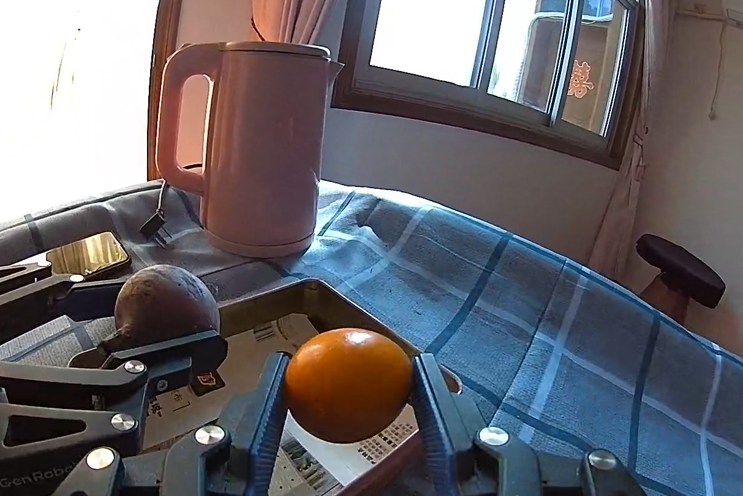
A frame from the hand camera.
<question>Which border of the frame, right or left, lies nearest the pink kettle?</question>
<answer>left</answer>
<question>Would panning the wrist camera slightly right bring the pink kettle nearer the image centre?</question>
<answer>no</answer>
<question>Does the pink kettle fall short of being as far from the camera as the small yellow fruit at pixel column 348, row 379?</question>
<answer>no</answer>
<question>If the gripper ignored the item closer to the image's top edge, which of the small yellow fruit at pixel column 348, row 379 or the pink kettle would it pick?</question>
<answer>the small yellow fruit</answer>
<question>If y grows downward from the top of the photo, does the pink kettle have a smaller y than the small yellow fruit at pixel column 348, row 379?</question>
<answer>yes</answer>
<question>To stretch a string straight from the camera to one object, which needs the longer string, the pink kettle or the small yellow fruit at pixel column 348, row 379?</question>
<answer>the pink kettle</answer>
